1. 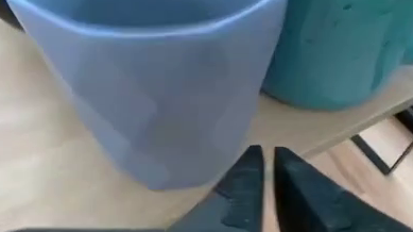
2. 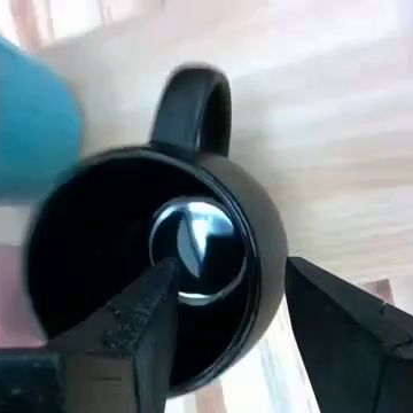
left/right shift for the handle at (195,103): 1 cm to the left.
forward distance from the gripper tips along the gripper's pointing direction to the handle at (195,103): 5 cm.
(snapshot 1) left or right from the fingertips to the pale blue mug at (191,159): Left.
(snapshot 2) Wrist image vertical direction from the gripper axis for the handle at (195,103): Up.
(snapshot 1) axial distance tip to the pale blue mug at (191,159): 3 cm.
